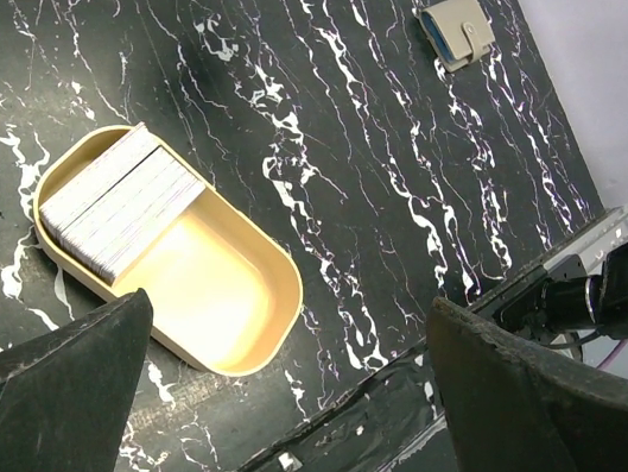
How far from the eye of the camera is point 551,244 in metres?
0.620

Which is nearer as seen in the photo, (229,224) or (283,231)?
(229,224)

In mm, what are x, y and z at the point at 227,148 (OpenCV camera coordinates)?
(-73, -73, 388)

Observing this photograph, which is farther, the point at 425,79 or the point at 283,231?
the point at 425,79

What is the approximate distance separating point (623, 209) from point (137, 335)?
812 mm

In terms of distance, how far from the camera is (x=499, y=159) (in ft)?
1.955

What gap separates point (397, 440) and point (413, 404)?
3.7cm

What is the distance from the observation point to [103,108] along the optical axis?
1.110 ft

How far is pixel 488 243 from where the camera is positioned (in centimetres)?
54.9

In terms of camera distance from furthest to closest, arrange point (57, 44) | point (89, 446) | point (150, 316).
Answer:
point (57, 44) → point (150, 316) → point (89, 446)

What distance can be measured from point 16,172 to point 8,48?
91 mm

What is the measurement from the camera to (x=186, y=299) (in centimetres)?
33.8

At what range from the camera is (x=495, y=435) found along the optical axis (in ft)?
0.321

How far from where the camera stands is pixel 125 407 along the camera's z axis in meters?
0.124

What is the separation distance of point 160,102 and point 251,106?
81 mm

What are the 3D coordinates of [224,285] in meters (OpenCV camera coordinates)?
(-0.069, 0.038, 0.355)

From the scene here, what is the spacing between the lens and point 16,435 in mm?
75

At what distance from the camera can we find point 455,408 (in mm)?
121

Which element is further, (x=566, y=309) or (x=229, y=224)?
(x=566, y=309)

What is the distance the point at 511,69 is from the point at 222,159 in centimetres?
47.4

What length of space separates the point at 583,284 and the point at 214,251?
42.0cm

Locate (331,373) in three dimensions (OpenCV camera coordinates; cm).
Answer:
(1.5, 11.7, 39.6)

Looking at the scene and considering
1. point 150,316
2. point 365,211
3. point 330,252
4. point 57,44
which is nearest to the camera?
point 150,316
